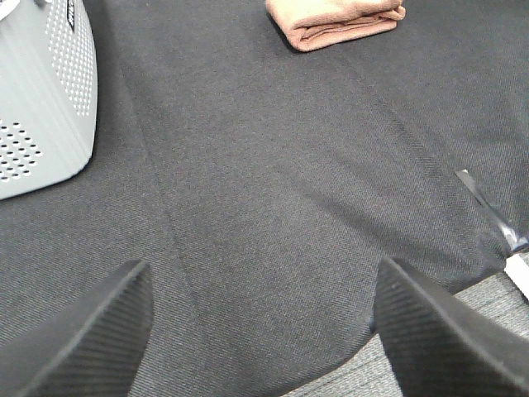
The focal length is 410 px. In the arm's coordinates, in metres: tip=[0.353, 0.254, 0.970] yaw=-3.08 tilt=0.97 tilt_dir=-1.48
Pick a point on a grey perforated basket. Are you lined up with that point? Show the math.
Grey perforated basket: at (41, 100)
Going straight down, the gripper lands: below the image
Offset right in the image ~ -0.189 m
Offset up in the image ~ 0.211 m
Image right, in the arm's axes = (cos(yaw), sin(yaw)) = (cos(-3.08), sin(-3.08)) = (-0.998, -0.062)
Image up, in the arm's axes = (-sin(yaw), cos(yaw)) = (0.062, -0.998)
Move = offset right * image right + offset up * image up = -0.189 * (-0.998, -0.062) + 0.211 * (0.062, -0.998) = (0.202, -0.199) m
Goal = tip + move = (0.353, 0.254) + (0.202, -0.199) = (0.555, 0.055) m
Length of the move = sqrt(0.202**2 + (-0.199)**2) = 0.284 m
Lined up (within 0.02 m)? 0.284 >= 0.02, so no
